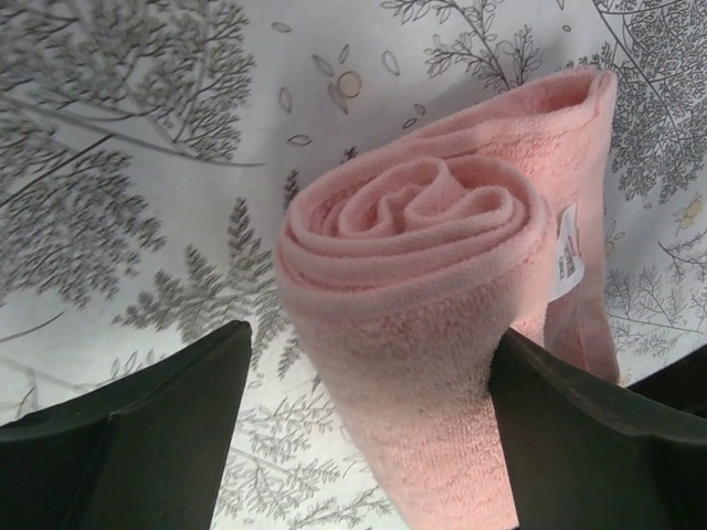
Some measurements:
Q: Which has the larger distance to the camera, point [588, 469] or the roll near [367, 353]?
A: roll near [367, 353]
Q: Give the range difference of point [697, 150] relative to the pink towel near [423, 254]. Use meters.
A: 0.103
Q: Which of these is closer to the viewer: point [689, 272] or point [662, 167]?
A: point [662, 167]
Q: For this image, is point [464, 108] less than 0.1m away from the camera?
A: No.
